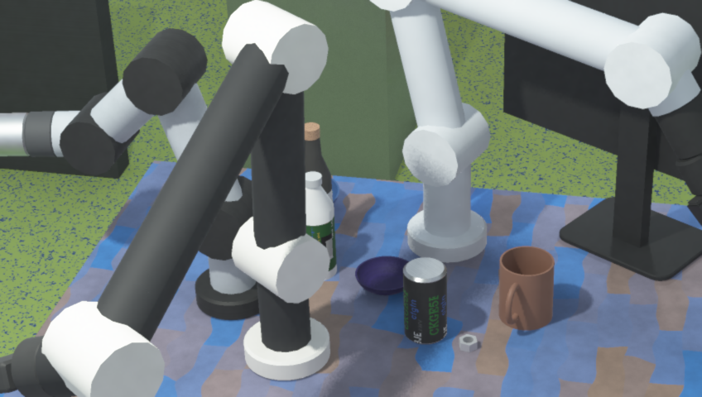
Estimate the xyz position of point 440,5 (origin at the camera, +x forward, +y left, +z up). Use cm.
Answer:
(230.9, -13.7, 29.4)

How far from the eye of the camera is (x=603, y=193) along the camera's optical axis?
4029mm

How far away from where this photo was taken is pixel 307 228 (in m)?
2.43

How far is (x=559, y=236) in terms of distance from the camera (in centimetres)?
257.6

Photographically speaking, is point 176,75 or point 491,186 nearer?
point 176,75

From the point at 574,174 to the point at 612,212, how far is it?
151.2 centimetres

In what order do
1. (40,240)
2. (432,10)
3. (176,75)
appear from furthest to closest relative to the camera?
(40,240) → (432,10) → (176,75)

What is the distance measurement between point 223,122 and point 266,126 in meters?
0.16

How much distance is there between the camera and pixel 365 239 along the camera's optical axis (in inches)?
101.95

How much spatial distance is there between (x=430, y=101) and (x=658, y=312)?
0.49m

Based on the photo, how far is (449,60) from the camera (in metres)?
2.40

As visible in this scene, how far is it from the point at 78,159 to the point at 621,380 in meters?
0.91

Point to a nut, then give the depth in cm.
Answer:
(468, 343), 230.3 cm

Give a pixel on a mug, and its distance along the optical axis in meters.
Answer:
(526, 288), 2.308 meters

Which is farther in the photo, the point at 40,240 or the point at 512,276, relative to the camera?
the point at 40,240

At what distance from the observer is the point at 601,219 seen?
8.523 ft

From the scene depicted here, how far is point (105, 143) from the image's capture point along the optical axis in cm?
236.3

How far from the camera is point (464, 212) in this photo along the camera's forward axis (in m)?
2.51

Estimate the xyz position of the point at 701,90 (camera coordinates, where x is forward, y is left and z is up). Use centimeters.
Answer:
(233.2, -53.8, 16.6)
